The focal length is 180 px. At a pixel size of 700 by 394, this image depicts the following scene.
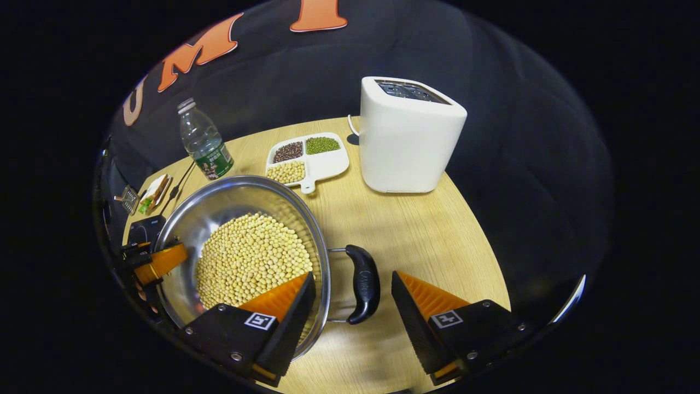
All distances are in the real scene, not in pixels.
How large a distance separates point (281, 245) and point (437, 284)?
0.193 meters

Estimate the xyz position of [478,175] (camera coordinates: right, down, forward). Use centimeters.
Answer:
(44.8, -10.1, 49.4)

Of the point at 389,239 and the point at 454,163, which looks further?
the point at 454,163

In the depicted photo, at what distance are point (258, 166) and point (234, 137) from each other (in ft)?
0.956

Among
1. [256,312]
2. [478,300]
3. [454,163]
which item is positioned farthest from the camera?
[454,163]

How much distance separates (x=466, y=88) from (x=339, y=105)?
17.99 inches

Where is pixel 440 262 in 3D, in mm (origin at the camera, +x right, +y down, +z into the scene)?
(112, 88, 187)

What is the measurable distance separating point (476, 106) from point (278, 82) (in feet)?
2.103

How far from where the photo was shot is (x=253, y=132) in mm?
475

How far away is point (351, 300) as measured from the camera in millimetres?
163

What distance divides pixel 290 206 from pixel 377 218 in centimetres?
11.7

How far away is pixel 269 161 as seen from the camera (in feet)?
1.010

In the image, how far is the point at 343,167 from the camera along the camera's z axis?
0.953 feet

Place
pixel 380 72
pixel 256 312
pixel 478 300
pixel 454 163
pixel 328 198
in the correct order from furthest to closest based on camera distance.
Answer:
pixel 454 163 > pixel 380 72 > pixel 328 198 > pixel 478 300 > pixel 256 312

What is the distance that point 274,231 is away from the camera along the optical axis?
0.663 feet

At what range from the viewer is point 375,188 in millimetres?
253

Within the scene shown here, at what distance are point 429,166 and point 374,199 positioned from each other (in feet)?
0.316

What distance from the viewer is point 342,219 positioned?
236mm

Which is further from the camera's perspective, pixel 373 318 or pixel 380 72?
pixel 380 72

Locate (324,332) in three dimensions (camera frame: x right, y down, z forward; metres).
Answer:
(-0.029, 0.160, 0.136)

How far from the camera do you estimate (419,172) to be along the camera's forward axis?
0.219m

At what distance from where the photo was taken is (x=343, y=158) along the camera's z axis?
306mm
